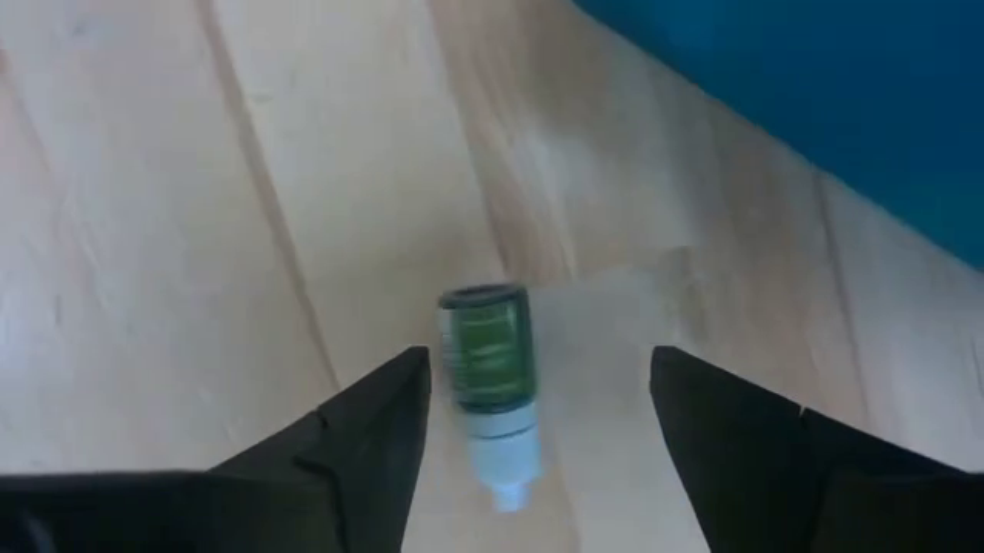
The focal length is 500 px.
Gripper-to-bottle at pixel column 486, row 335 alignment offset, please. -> left: 12 millimetres, up: 11 millimetres
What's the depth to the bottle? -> around 98 millimetres
